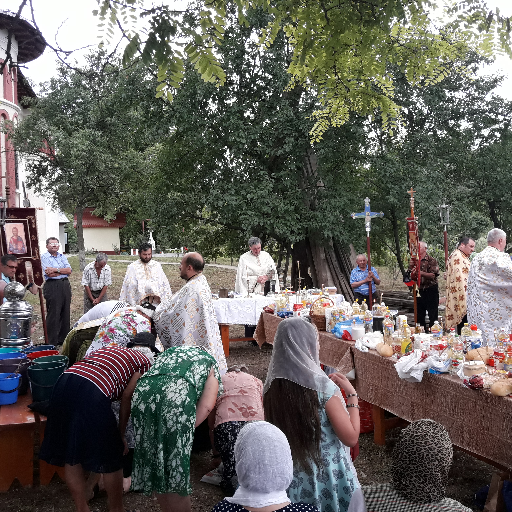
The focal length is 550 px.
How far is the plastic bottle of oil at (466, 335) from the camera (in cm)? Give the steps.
Opposite edges: (467, 323), (468, 350)
Physical size ≈ 19.6 cm
Size in pixels = √((468 − 467)² + (350 − 323)²) = 27 px
Depth = focal length × physical size / size in pixels = 550 × 19.6 / 27 = 399.3 cm
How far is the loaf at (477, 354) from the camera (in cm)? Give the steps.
Opposite edges: (466, 353), (489, 356)
Physical size ≈ 15.2 cm
Size in pixels = √((489 − 466)² + (356 − 353)²) = 23 px
Depth = focal length × physical size / size in pixels = 550 × 15.2 / 23 = 363.5 cm
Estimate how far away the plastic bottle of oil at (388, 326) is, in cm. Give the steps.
Opposite edges: (388, 311), (388, 345)
Physical size ≈ 27.3 cm
Size in pixels = 345 − 311 = 34 px
Depth = focal length × physical size / size in pixels = 550 × 27.3 / 34 = 441.6 cm
